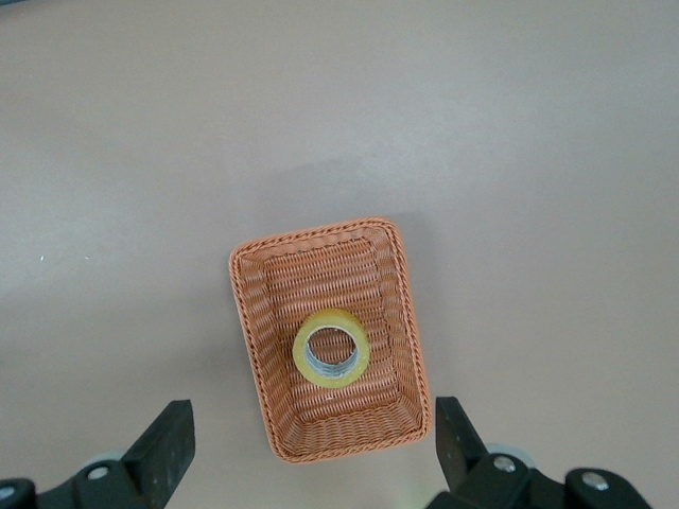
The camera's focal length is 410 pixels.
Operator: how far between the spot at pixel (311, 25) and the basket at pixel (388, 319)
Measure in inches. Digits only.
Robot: 17.4
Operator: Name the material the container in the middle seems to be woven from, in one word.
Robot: Wicker
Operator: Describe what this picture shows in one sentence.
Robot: A roll of yellow tape lies in a brown woven basket on a plain grey surface, with two black gripper fingers at the bottom edge.
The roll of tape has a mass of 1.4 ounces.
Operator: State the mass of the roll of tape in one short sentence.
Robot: The roll of tape has a mass of 1.4 ounces.
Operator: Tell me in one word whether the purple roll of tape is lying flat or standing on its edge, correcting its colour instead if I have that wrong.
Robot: Yellow
